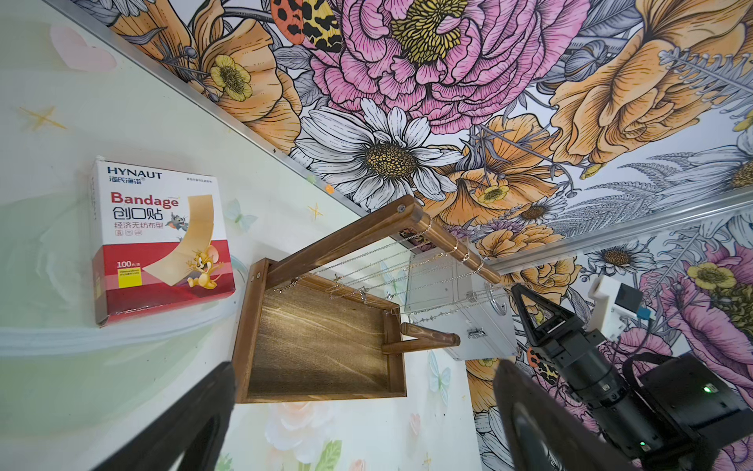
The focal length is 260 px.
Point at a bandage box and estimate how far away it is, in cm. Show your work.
Pixel: (160, 260)
Endpoints: (158, 168), (165, 309)
Size in pixels = √((165 - 158)² + (309 - 168)²) = 141 px
True size ≈ 13.2 cm
Distance = focal length × true size / size in pixels = 260 × 13.2 / 141 = 24.3 cm
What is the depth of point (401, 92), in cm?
40.3
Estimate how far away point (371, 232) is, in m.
0.238
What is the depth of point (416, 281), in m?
0.649
